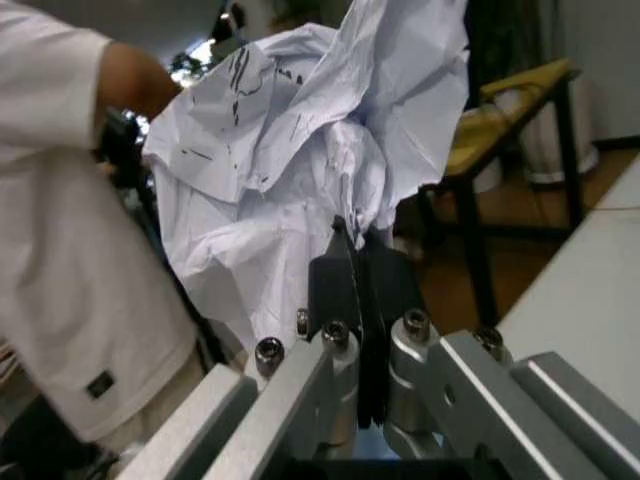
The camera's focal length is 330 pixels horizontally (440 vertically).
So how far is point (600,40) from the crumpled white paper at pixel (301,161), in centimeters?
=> 266.3 centimeters
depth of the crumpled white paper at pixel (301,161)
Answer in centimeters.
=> 17.3 centimeters
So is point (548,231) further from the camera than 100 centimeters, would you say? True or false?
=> True
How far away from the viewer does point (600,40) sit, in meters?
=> 1.977 meters
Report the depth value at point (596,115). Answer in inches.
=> 83.5 inches
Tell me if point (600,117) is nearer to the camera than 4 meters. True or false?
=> True
